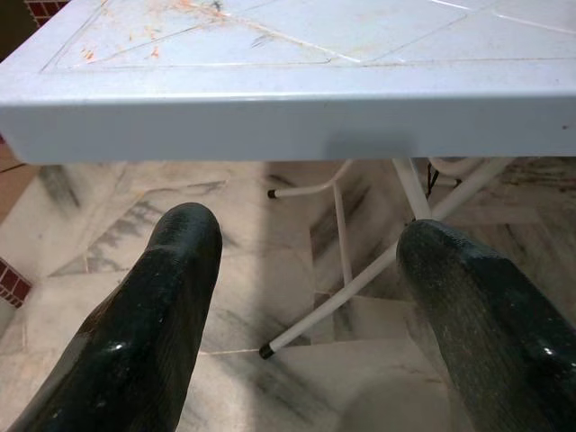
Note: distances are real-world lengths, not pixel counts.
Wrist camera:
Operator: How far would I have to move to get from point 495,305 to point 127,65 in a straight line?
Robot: 0.218 m
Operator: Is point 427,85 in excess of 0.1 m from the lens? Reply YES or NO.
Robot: YES
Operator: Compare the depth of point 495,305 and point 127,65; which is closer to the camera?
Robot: Point 495,305
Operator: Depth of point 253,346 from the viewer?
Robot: 0.823 m
